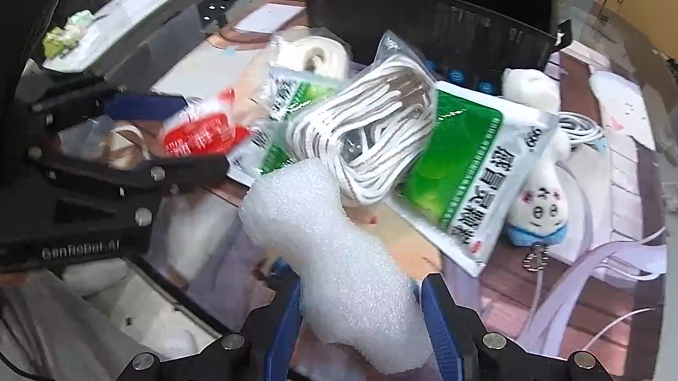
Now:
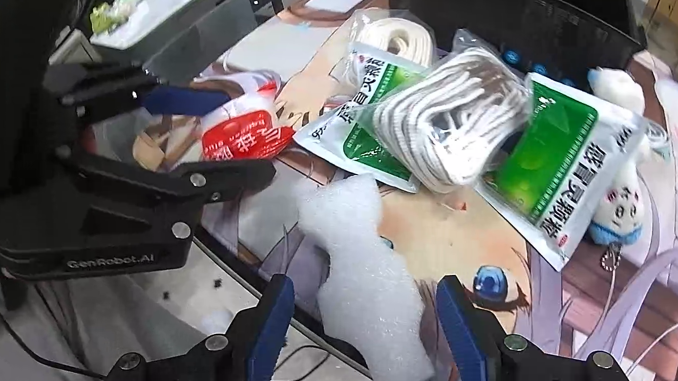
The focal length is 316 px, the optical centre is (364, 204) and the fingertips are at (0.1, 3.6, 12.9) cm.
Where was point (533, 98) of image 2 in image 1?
[437, 108]
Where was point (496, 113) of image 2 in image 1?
[415, 125]
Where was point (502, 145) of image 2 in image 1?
[414, 156]
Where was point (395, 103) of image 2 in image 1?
[307, 122]
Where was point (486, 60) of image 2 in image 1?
[408, 70]
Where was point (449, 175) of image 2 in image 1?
[357, 192]
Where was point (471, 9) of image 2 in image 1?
[387, 21]
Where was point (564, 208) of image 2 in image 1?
[474, 215]
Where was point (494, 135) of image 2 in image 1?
[412, 146]
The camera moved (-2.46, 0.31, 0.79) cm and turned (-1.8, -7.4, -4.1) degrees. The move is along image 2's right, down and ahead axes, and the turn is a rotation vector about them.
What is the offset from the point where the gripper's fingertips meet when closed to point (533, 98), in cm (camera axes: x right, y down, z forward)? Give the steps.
In image 1: (437, 108)
Lens distortion: too large to triangulate
Depth by eye ≈ 13.0 cm
Right of the camera ≈ 8.2 cm
Down from the camera ≈ -5.1 cm
Offset = (right, down, depth) − fingertips = (8.2, -5.1, 13.0) − (0.1, 3.6, 12.9) = (8.1, -8.7, 0.1) cm
Would closing now pinch that exact spot? no
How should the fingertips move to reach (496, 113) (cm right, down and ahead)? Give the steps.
In image 1: (415, 125)
Lens distortion: too large to triangulate
Depth by eye ≈ 14.6 cm
Right of the camera ≈ 6.8 cm
Down from the camera ≈ -4.6 cm
Offset = (right, down, depth) − fingertips = (6.8, -4.6, 14.6) − (0.1, 3.6, 12.9) = (6.7, -8.2, 1.7) cm
Would closing now pinch that exact spot? no
